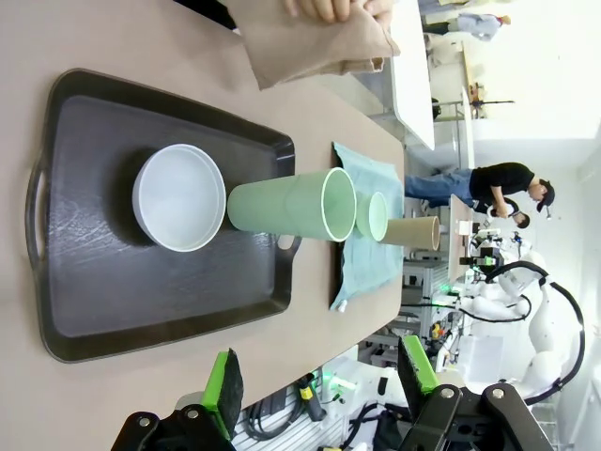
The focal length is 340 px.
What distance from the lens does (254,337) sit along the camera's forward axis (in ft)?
1.990

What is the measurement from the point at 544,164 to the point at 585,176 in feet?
2.534

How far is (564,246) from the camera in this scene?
4.119 m

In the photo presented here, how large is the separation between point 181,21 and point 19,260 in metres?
0.381

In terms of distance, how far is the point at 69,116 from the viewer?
0.285 m

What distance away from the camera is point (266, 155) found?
604 mm

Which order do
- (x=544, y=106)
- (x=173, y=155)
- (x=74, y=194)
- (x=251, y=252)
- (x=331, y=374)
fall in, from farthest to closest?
(x=544, y=106)
(x=331, y=374)
(x=251, y=252)
(x=173, y=155)
(x=74, y=194)

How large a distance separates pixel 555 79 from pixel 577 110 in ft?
1.936

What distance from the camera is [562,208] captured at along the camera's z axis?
163.15 inches

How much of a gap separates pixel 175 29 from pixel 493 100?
556.6 cm

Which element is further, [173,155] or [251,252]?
[251,252]

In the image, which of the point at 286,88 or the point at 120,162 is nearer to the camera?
the point at 120,162

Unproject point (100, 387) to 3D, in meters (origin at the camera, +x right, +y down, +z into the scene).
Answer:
(-0.226, 0.181, 0.325)

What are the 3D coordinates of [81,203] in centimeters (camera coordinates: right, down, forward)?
(-22.4, -3.1, 30.9)

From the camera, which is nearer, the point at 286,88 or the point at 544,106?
the point at 286,88

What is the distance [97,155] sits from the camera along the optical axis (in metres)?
0.322

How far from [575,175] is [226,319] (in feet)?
19.155

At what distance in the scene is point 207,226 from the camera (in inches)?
16.54

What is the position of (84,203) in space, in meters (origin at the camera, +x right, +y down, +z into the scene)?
(-0.222, -0.031, 0.312)

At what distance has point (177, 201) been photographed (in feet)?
1.329

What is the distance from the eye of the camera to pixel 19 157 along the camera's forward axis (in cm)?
24.2

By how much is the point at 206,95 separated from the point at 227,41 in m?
0.117

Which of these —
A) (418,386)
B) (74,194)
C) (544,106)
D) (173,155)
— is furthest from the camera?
(544,106)
